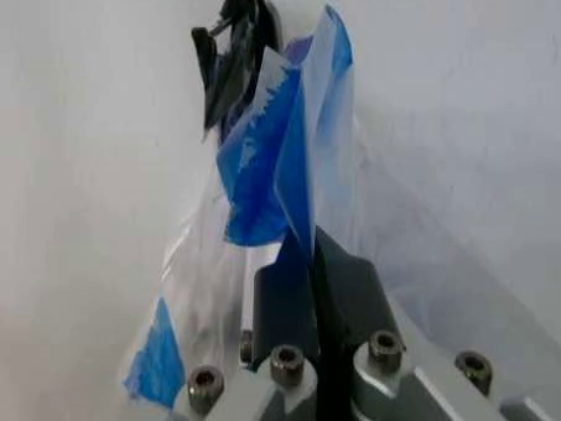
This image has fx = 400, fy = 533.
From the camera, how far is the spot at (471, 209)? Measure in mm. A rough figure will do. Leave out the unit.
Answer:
269
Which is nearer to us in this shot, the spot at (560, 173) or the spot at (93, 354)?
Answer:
spot at (560, 173)
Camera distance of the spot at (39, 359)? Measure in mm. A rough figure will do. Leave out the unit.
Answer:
579
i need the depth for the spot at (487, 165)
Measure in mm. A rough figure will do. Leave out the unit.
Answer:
258
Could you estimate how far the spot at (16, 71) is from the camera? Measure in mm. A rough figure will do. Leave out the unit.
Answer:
426
